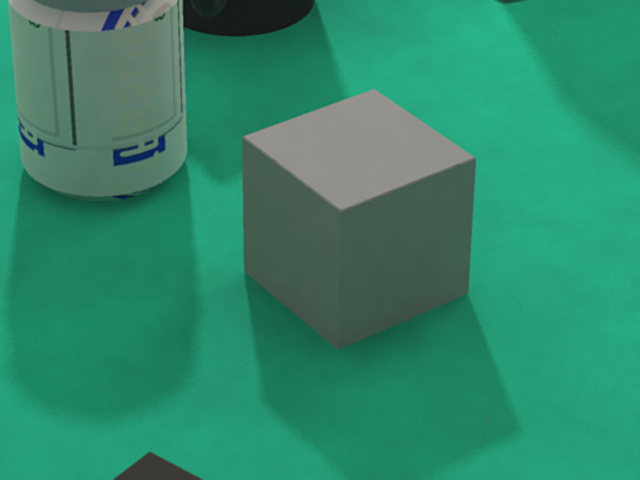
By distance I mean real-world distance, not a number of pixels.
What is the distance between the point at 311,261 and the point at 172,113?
0.10 meters

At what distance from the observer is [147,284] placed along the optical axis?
28.96 inches

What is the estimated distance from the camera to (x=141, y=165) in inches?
30.27

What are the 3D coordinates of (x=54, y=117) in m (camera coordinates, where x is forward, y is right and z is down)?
(0.756, -0.095, -0.044)

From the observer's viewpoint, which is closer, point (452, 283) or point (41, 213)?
point (452, 283)

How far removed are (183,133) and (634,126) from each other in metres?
0.18

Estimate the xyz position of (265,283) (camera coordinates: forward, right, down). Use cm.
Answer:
(73.2, -1.9, 1.5)

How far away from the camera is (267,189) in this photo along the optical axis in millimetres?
708

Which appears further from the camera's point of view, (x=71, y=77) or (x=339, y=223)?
(x=71, y=77)

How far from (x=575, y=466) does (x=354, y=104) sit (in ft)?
0.50

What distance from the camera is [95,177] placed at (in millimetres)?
766

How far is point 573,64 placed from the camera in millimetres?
868

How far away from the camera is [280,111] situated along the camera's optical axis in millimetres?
834

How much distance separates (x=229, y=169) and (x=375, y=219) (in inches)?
4.98

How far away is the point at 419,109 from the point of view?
0.84 metres

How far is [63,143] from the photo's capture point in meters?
0.76

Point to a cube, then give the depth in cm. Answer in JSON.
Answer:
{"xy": [357, 216], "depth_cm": 67.9}

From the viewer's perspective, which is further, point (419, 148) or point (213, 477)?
point (419, 148)
